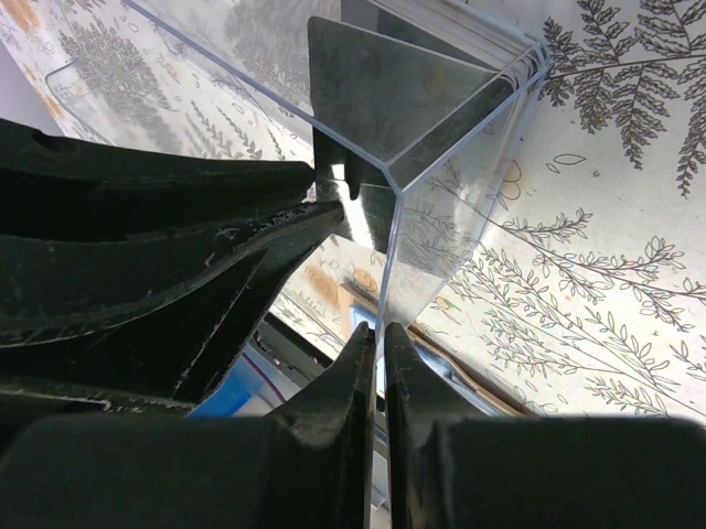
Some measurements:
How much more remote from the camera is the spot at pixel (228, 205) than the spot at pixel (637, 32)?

The spot at pixel (228, 205) sits 45 millimetres further back.

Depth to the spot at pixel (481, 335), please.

Approximately 222 millimetres.

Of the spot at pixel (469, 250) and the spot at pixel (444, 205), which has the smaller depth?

Going with the spot at pixel (444, 205).

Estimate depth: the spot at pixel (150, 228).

Roughly 131 millimetres from the viewpoint.

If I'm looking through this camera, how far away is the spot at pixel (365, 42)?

Roughly 136 millimetres.

